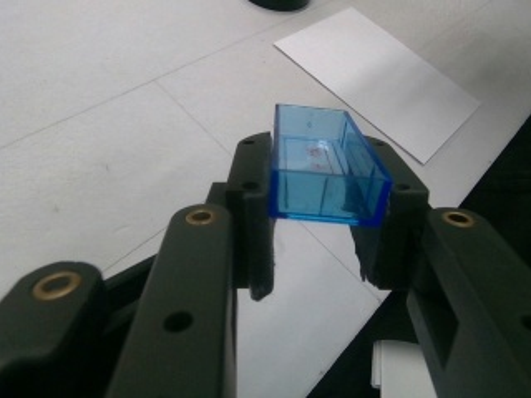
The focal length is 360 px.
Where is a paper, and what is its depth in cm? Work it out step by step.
Pixel: (372, 70)
Endpoints: (316, 25), (451, 133)
Apparent size = √((451 − 316)² + (133 − 25)²) = 173 px
Real size ≈ 14.3 cm
Distance = focal length × real size / apparent size = 360 × 14.3 / 173 = 29.8 cm
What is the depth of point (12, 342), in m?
0.047
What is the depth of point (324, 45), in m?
0.296
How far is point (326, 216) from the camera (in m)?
0.090
